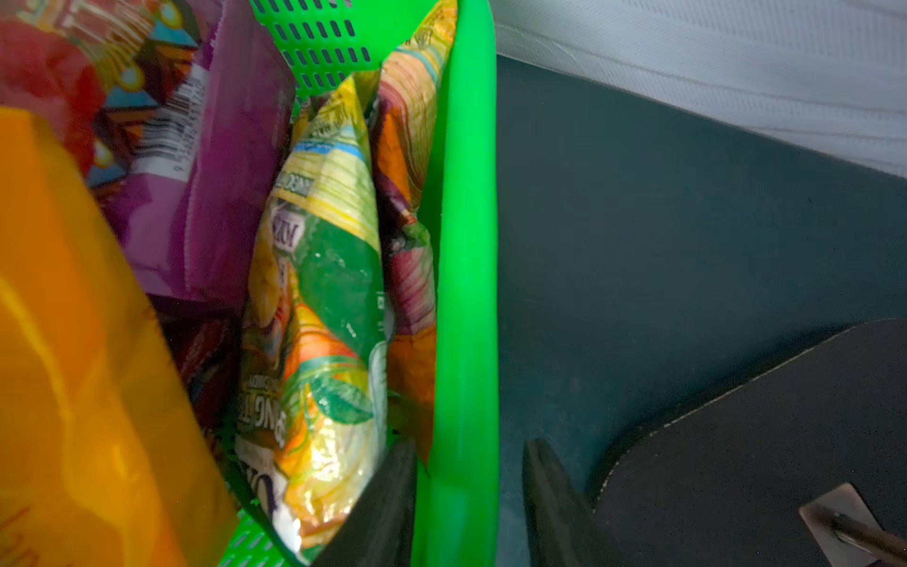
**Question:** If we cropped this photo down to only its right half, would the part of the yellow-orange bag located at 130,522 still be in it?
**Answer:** no

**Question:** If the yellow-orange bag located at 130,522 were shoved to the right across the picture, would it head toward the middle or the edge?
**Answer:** the middle

